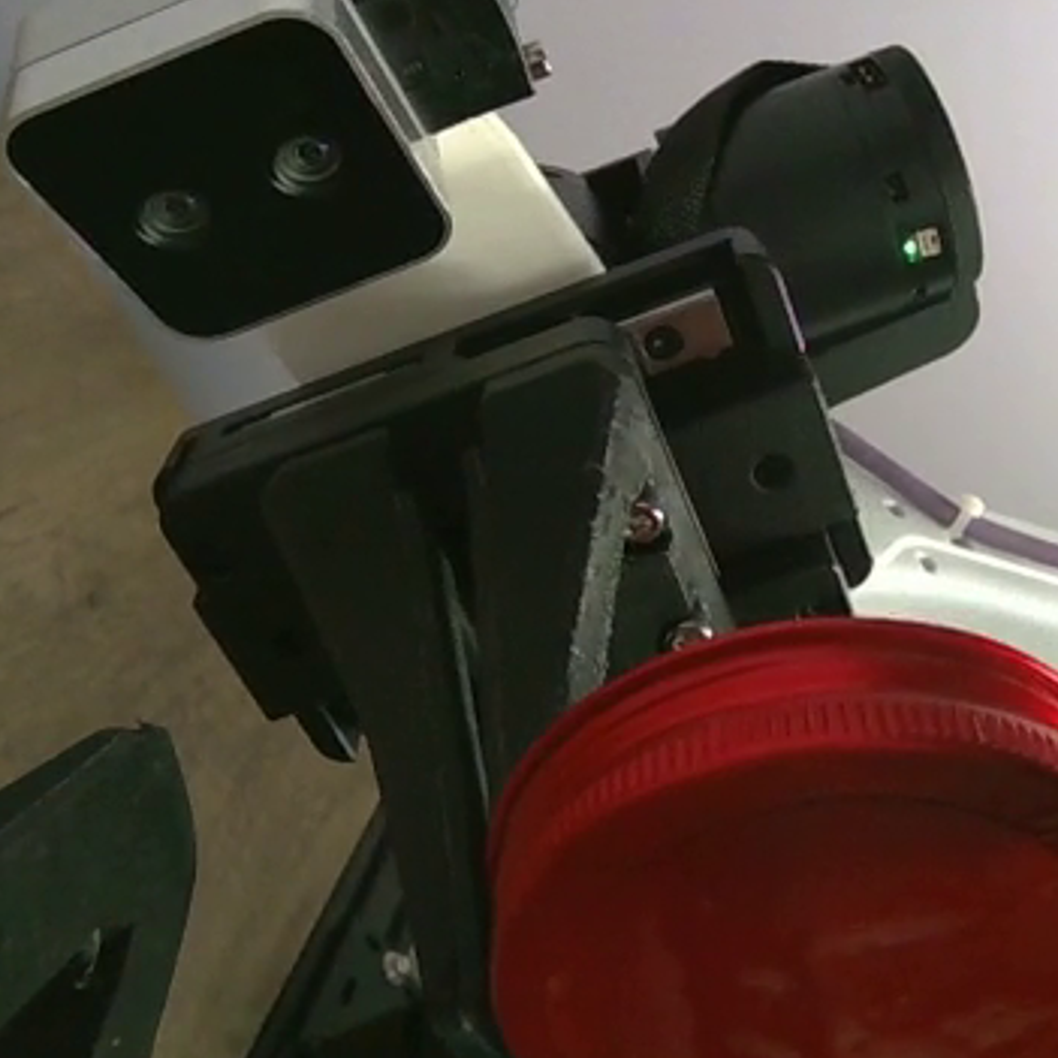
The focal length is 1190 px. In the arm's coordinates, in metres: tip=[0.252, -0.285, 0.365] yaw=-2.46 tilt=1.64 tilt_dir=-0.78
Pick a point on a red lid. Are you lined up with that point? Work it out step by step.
Red lid: at (812, 845)
Where the gripper would land if lowered straight down: (667, 790)
Error right in the picture ≈ 0.010 m
Error up in the picture ≈ -0.002 m
Picture right, in the arm's axes = (cos(yaw), sin(yaw)) = (cos(-2.46), sin(-2.46)) = (-0.777, -0.630)
Picture up, in the arm's axes = (-sin(yaw), cos(yaw)) = (0.630, -0.777)
Move = error right · picture right + error up · picture up = 0.010 · (-0.777, -0.630) + (-0.002) · (0.630, -0.777) = (-0.009, -0.005) m
New position = tip + move = (0.252, -0.285) + (-0.009, -0.005) = (0.243, -0.290) m
Length of the move = √((-0.009)² + (-0.005)²) = 0.010 m
Lined up (within 0.02 m)? 0.010 < 0.02, so yes
